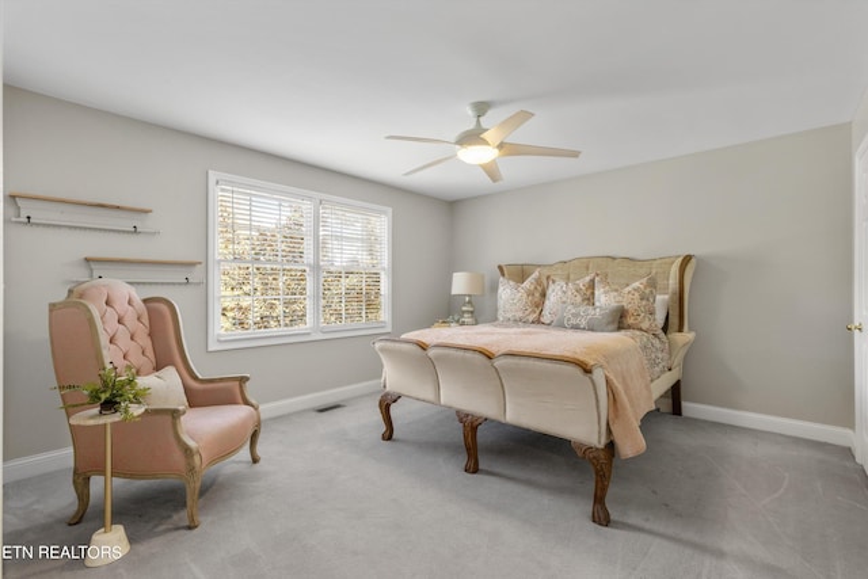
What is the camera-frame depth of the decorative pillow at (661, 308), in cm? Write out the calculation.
Edge pixels: (662, 293), (659, 328)
True size parallel to the image plane ≈ 31.9 cm
Size in pixels = sqrt((662 - 659)^2 + (328 - 293)^2) = 35 px
Focal length ≈ 420 px
Distance = focal length * true size / size in pixels = 420 * 31.9 / 35 = 382.8 cm
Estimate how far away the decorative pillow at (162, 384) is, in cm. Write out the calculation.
Edge pixels: (168, 366), (182, 408)
True size parallel to the image plane ≈ 27.6 cm
Size in pixels = sqrt((182 - 168)^2 + (408 - 366)^2) = 44 px
Distance = focal length * true size / size in pixels = 420 * 27.6 / 44 = 263.5 cm
